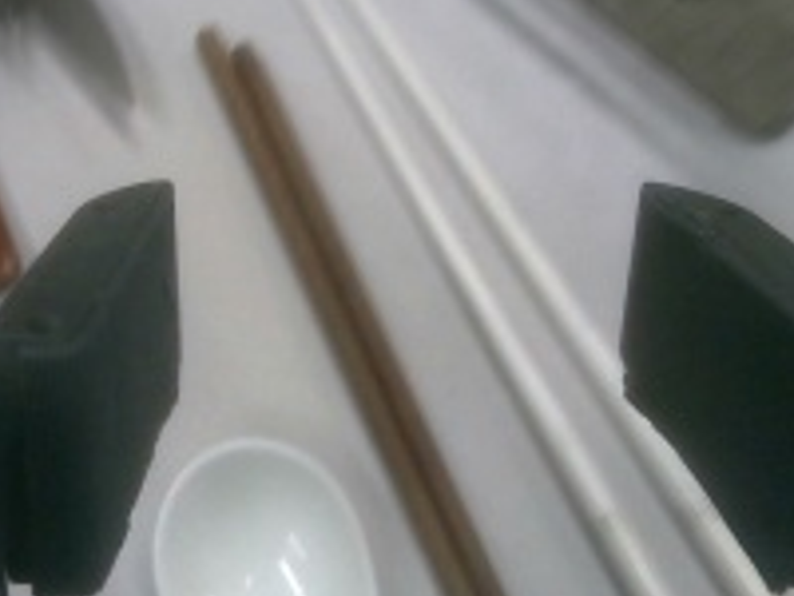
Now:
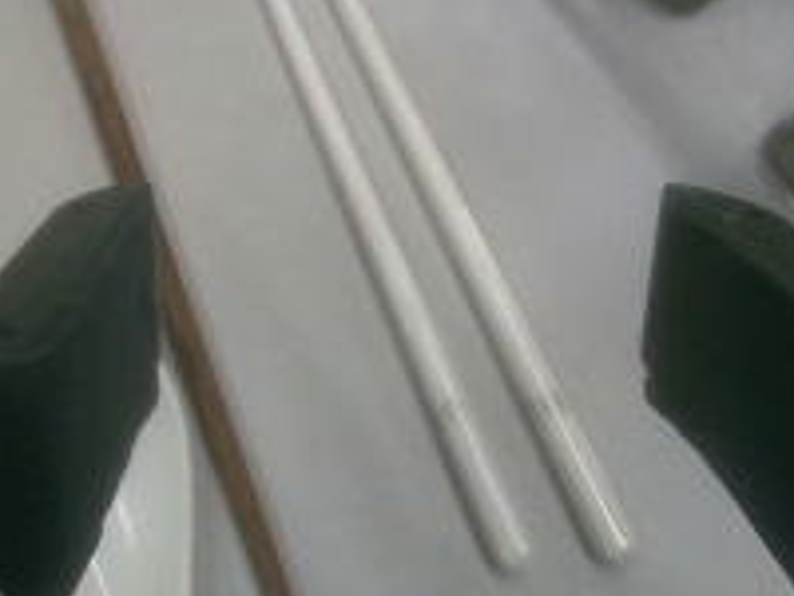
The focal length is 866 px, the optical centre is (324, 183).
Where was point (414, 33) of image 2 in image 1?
[526, 180]
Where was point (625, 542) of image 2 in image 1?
out of view
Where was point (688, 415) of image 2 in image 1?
on the gripper
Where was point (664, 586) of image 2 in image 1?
out of view
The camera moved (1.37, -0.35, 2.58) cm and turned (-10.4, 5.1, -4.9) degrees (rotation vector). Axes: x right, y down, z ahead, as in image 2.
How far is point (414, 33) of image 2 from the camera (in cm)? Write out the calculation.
In image 1: (526, 180)
Lens distortion: small
Without the rotation = (526, 180) rotated by (10.4, -5.1, 4.9) degrees = (455, 37)
Shift in x = 455 - 414 = 41 px
Pixels from centre = 455 - 324 = 131 px
Depth = (focal length * move right - pixels from centre * move ahead) / shift = (866 * 1.37 - 131 * 2.58) / 41 = (1186.42 - 337.98) / 41 = 848.44 / 41 = 20.7 cm
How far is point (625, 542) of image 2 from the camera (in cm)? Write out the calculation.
In image 1: out of view, so can't triangulate
Depth: about 17.4 cm
